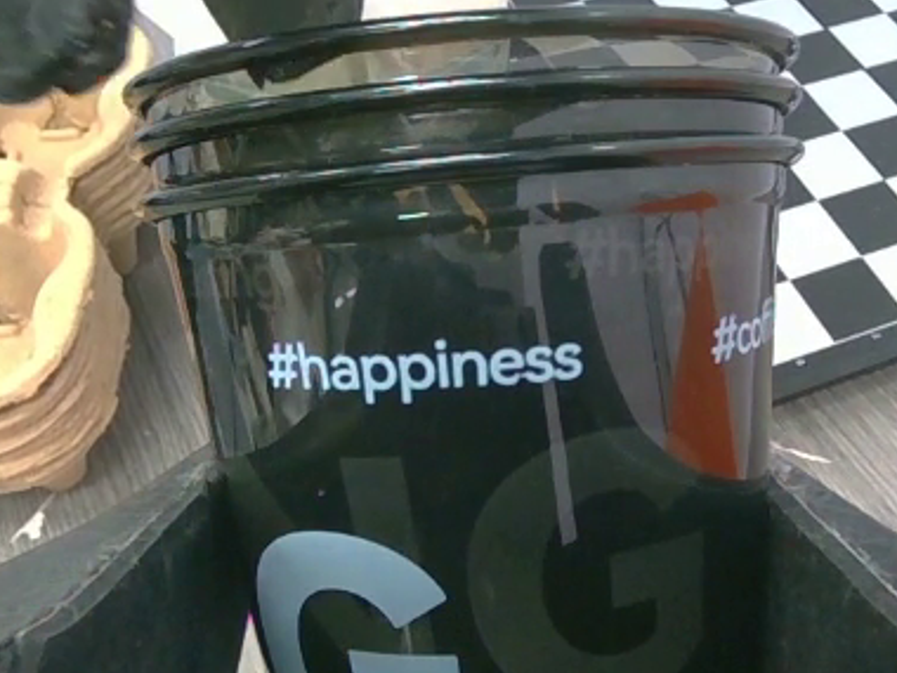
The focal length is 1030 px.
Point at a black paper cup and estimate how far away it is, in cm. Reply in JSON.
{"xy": [485, 305], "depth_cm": 9.8}
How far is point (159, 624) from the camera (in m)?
0.11
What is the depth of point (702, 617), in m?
0.11
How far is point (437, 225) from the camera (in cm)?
9.6
